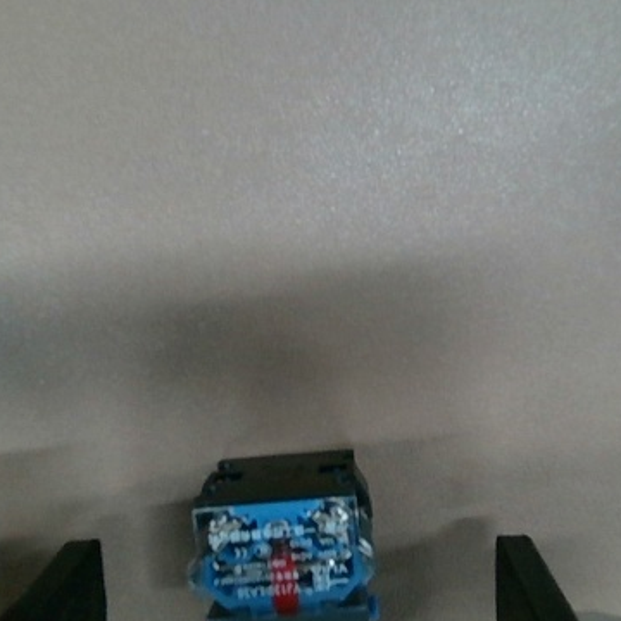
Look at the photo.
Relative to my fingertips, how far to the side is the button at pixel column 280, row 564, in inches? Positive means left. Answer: +0.1
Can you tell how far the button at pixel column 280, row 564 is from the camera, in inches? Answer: 5.3
